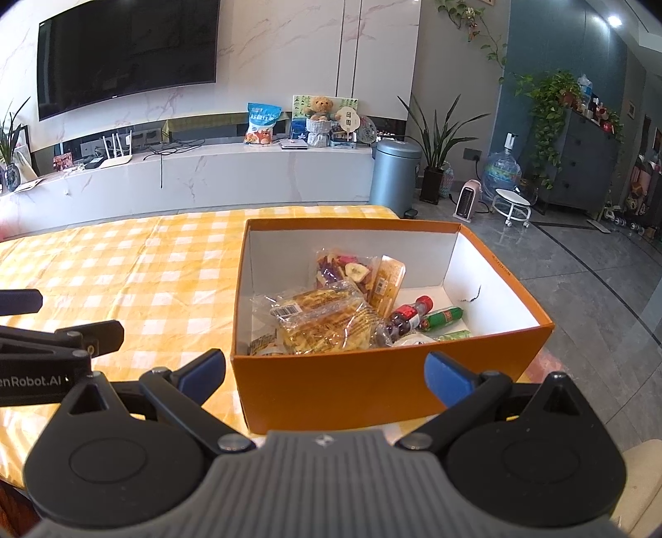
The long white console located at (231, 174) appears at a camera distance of 1.51 m.
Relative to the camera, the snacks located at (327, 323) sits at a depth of 0.28 m.
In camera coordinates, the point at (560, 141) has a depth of 1.70 m.
